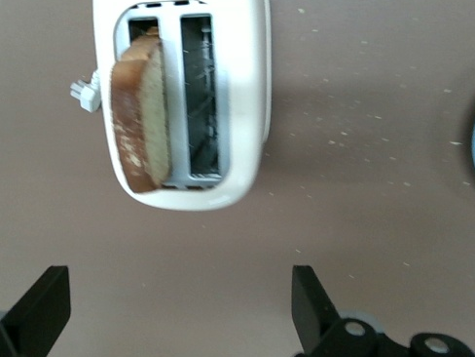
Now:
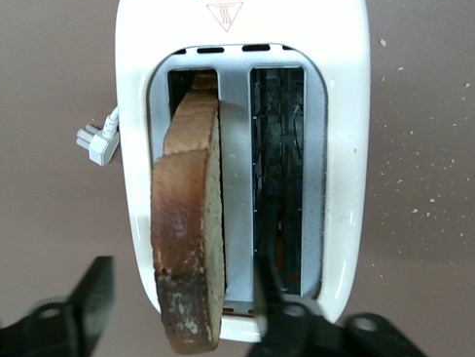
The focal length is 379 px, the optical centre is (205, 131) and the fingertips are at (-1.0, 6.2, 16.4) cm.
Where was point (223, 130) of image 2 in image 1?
[164, 59]
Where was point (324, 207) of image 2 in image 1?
[229, 108]
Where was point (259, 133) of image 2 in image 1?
[189, 63]
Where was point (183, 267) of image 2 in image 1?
[127, 119]
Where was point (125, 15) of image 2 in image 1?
out of view
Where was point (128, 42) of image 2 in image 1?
[101, 0]
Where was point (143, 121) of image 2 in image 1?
[112, 53]
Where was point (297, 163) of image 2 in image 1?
[214, 84]
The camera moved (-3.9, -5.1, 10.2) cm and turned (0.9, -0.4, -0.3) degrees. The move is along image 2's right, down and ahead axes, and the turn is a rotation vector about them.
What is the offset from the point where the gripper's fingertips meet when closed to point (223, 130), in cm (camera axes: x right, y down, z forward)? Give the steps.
In image 1: (164, 59)
Lens distortion: small
With the camera's turn undone = (164, 59) rotated by (-0.9, 0.4, 0.3) degrees = (167, 65)
Shift in y = 65 − 130 = -65 px
Pixels from centre = 65 − 131 = -66 px
Depth = (focal length × move down − pixels from centre × move ahead) ÷ shift = (379 × (-5.1) − (-66) × 10.2) ÷ (-65) = (-1932.9 − (-673.2)) ÷ (-65) = -1259.7 ÷ (-65) = 19.4 cm
Right of the camera = (x − centre x) × depth ÷ focal length = (223 − 205) × 19.4 ÷ 379 = 0.9 cm
Down from the camera = (y − centre y) × depth ÷ focal length = (130 − 131) × 19.4 ÷ 379 = -0.1 cm
Offset = (right, down, depth) − fingertips = (0.9, -0.1, 19.4) − (-1.0, 6.2, 16.4) = (1.9, -6.3, 3.0) cm
Between the fingers? no
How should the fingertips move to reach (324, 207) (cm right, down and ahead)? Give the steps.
In image 1: (229, 108)
Lens distortion: small
With the camera's turn undone = (229, 108) rotated by (-0.9, 0.4, 0.3) degrees = (232, 114)
Shift in y = 114 − 207 = -93 px
Pixels from centre = 114 − 131 = -17 px
Depth = (focal length × move down − pixels from centre × move ahead) ÷ shift = (379 × (-5.1) − (-17) × 10.2) ÷ (-93) = (-1932.9 − (-173.4)) ÷ (-93) = -1759.5 ÷ (-93) = 18.9 cm
Right of the camera = (x − centre x) × depth ÷ focal length = (324 − 205) × 18.9 ÷ 379 = 5.9 cm
Down from the camera = (y − centre y) × depth ÷ focal length = (207 − 131) × 18.9 ÷ 379 = 3.8 cm
Offset = (right, down, depth) − fingertips = (5.9, 3.8, 18.9) − (-1.0, 6.2, 16.4) = (6.9, -2.4, 2.5) cm
Between the fingers? no
